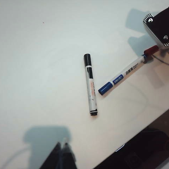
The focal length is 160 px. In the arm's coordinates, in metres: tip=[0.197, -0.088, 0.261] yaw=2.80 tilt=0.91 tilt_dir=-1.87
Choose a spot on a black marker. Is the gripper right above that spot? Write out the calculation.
Black marker: at (91, 85)
Where the gripper would land: (78, 152)
Error right in the picture ≈ 0.027 m
Error up in the picture ≈ 0.137 m
Picture right, in the arm's axes = (cos(yaw), sin(yaw)) = (cos(2.80), sin(2.80)) = (-0.942, 0.335)
Picture up, in the arm's axes = (-sin(yaw), cos(yaw)) = (-0.335, -0.942)
Move = error right × picture right + error up × picture up = 0.027 × (-0.942, 0.335) + 0.137 × (-0.335, -0.942) = (-0.071, -0.120) m
Target = tip + move = (0.197, -0.088) + (-0.071, -0.120) = (0.126, -0.208) m
Length of the move = √((-0.071)² + (-0.120)²) = 0.139 m
Lined up (within 0.02 m)? 0.139 ≥ 0.02, so no
